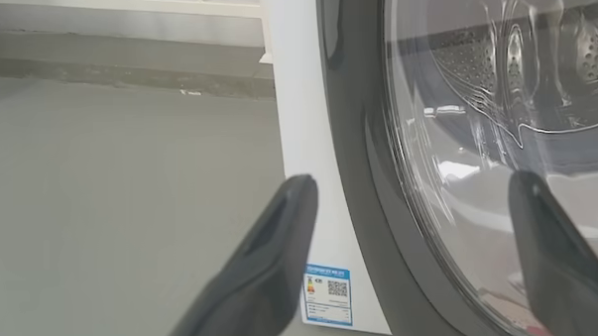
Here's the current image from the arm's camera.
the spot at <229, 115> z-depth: 1178 mm
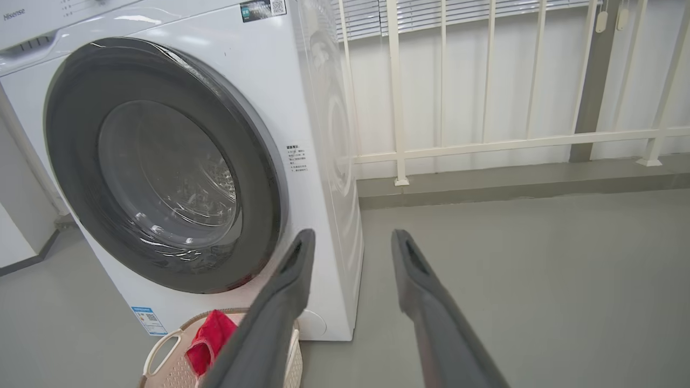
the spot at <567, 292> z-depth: 705 mm
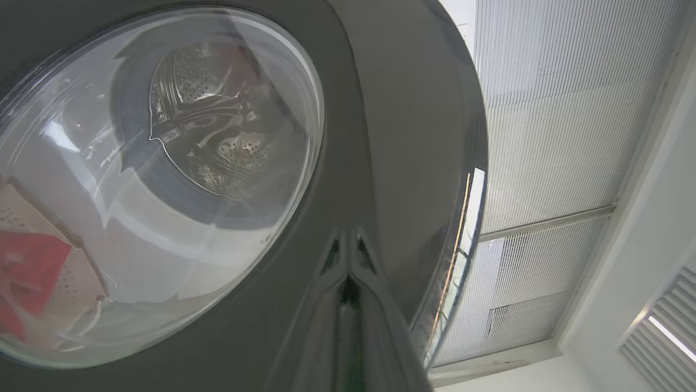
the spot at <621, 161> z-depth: 1763 mm
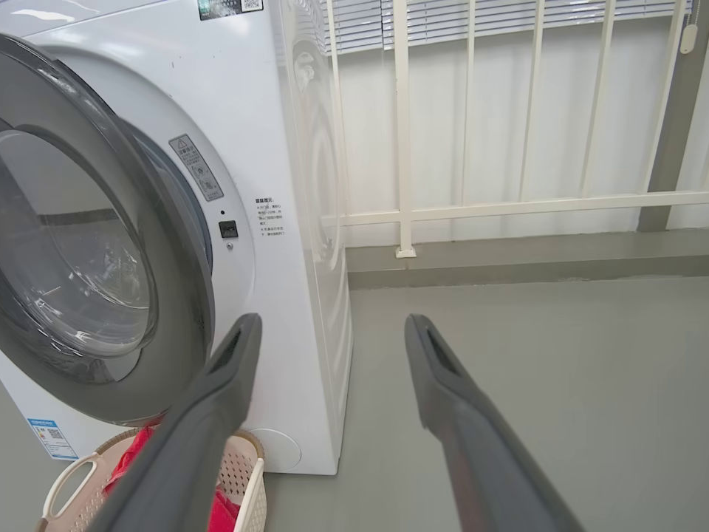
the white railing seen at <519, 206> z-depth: 1364 mm
